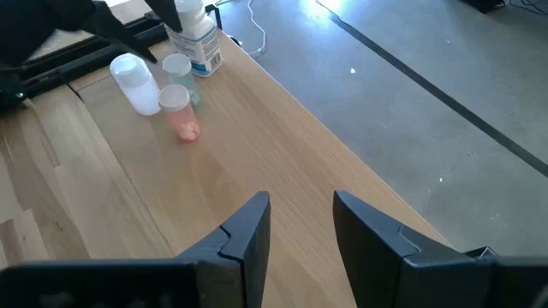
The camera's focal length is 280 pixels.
i wonder if the white cap seen at 174,97 is wider than 6 centimeters
Answer in JSON.
=> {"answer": false}
checking depth order, the white cap seen at 174,97 or the white bottle seen at 194,42 nearer the camera? Answer in JSON.
=> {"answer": "white cap"}
